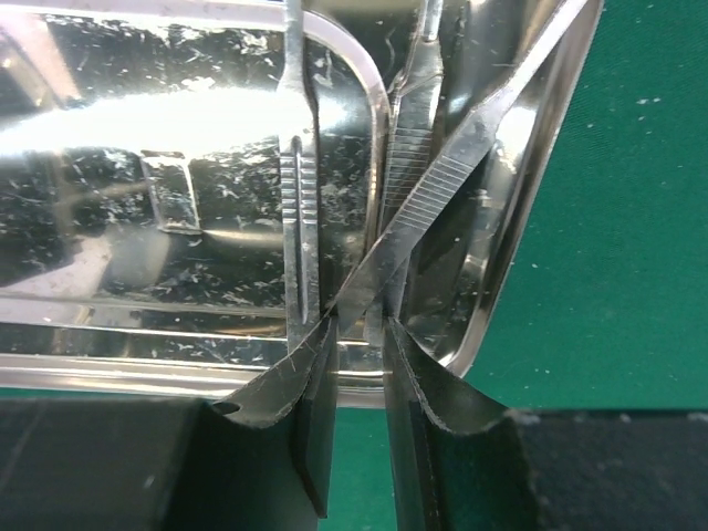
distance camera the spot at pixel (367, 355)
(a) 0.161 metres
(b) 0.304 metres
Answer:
(a) 0.161 metres
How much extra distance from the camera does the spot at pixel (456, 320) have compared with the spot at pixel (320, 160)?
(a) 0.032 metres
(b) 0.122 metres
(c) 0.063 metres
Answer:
(a) 0.032 metres
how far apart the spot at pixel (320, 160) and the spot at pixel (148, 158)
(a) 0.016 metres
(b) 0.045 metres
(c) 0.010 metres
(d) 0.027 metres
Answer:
(b) 0.045 metres
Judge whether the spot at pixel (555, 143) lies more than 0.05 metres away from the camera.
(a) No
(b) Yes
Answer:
(b) Yes
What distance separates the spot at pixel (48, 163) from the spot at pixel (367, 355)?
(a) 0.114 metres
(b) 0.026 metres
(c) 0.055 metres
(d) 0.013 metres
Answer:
(a) 0.114 metres
